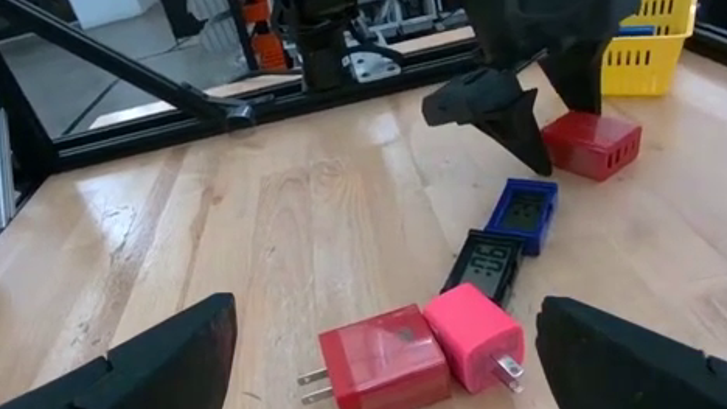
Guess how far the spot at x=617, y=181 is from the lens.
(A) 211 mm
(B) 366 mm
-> B
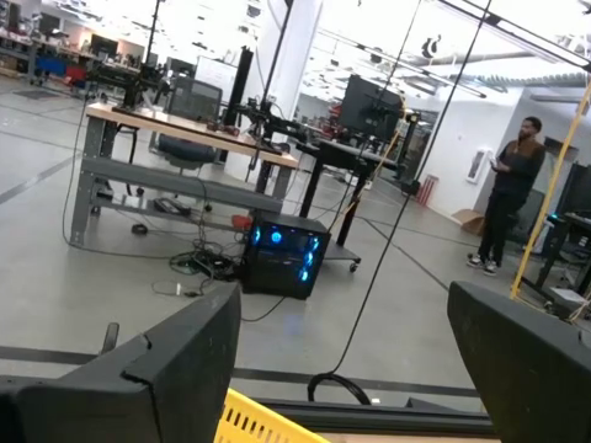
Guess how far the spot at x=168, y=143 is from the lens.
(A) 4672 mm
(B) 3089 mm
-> B
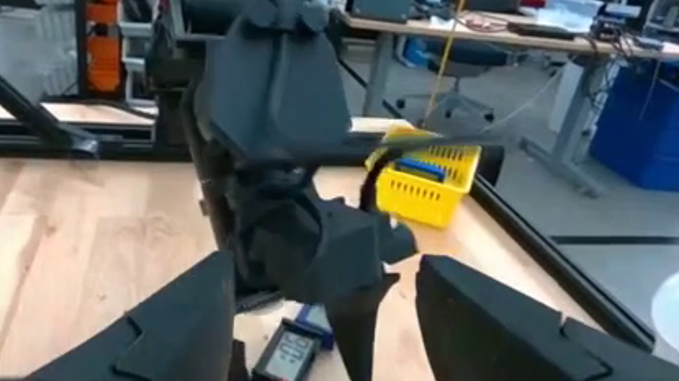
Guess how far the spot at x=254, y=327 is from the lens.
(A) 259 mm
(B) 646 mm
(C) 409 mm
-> C
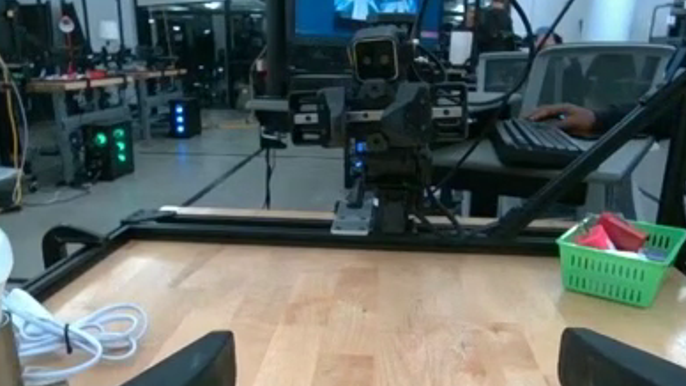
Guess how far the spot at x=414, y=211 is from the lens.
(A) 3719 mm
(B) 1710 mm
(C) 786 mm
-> C
